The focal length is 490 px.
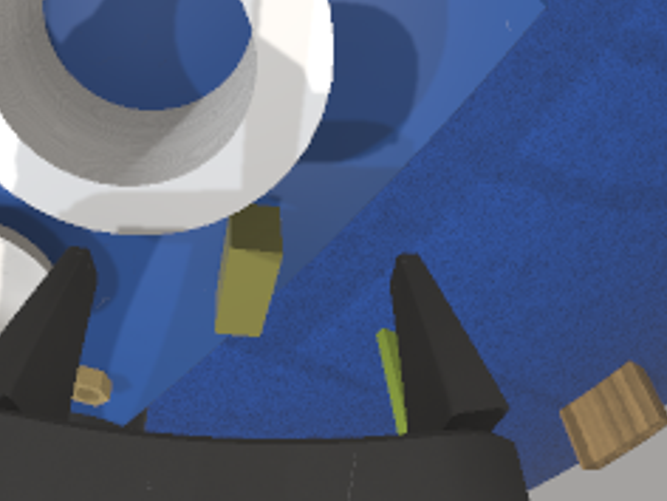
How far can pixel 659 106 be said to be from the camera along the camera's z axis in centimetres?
126.6

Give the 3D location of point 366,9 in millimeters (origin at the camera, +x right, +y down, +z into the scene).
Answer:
(13, -81, 154)

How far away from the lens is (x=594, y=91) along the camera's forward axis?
119.3 centimetres

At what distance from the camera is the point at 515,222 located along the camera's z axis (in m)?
1.477

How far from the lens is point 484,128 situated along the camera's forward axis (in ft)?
3.995

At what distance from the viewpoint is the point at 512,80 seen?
113.1 cm

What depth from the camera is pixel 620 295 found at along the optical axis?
6.323 ft

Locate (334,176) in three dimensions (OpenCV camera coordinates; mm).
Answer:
(1, -30, 202)

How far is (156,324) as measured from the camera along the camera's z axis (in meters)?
0.254

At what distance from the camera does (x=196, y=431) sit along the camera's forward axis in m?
2.164

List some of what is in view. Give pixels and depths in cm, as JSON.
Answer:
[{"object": "nut", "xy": [91, 380], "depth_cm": 27.4}, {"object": "block", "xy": [247, 270], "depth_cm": 19.2}]

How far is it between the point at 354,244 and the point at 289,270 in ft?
3.921
